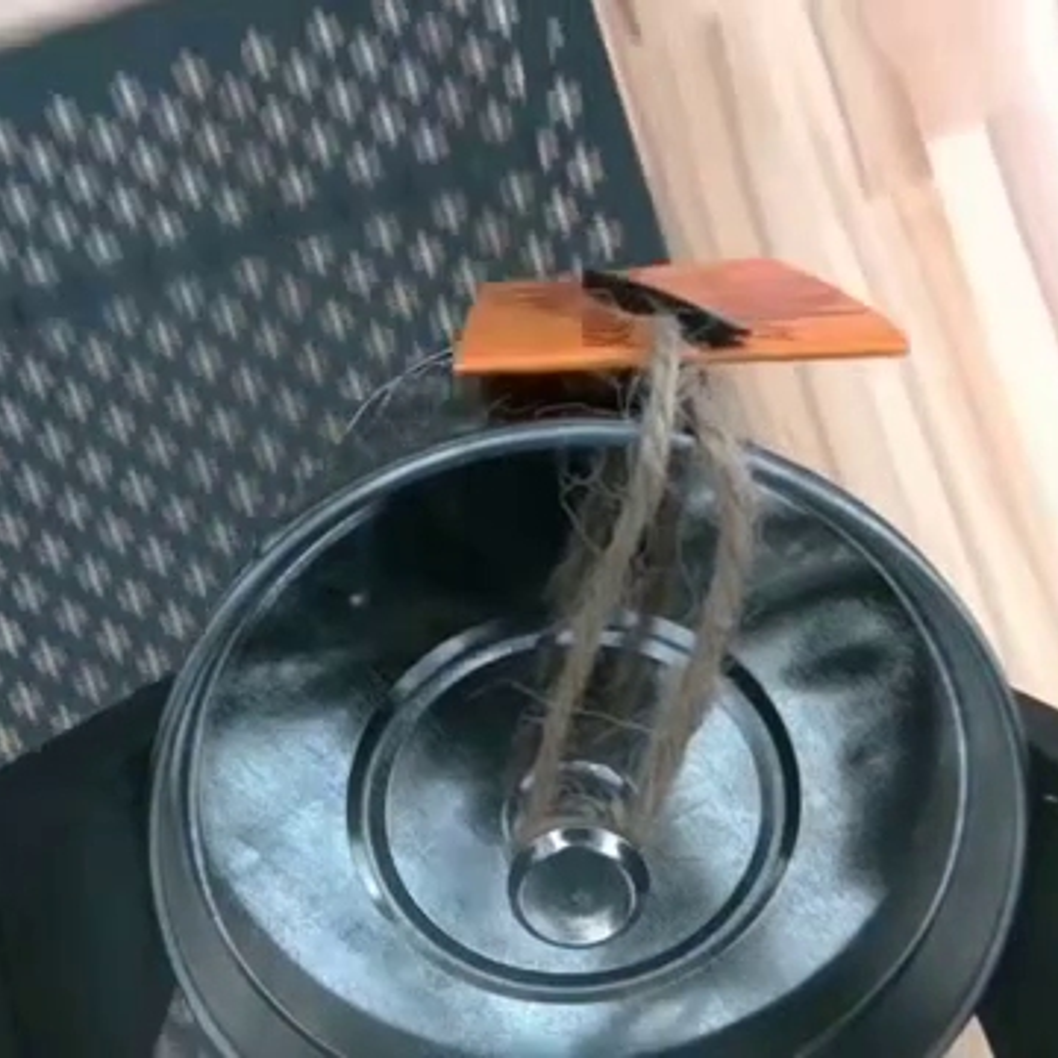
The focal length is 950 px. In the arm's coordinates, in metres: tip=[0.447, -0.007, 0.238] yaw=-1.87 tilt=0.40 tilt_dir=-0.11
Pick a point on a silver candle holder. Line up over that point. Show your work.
Silver candle holder: pixel (589, 771)
Spot straight below the gripper: (551, 696)
Gap right in the image: about 0.002 m
Gap up in the image: about -0.004 m
Image right, in the arm's axes = (cos(yaw), sin(yaw)) = (cos(-1.87), sin(-1.87)) = (-0.295, -0.956)
Image up, in the arm's axes = (-sin(yaw), cos(yaw)) = (0.956, -0.295)
Move = gap right * image right + gap up * image up = 0.002 * (-0.295, -0.956) + (-0.004) * (0.956, -0.295) = (-0.004, -0.001) m
New position = tip + move = (0.447, -0.007) + (-0.004, -0.001) = (0.443, -0.008) m
Length of the move = sqrt((-0.004)^2 + (-0.001)^2) = 0.004 m
Lined up already (within 0.02 m)? 0.004 < 0.02, so yes
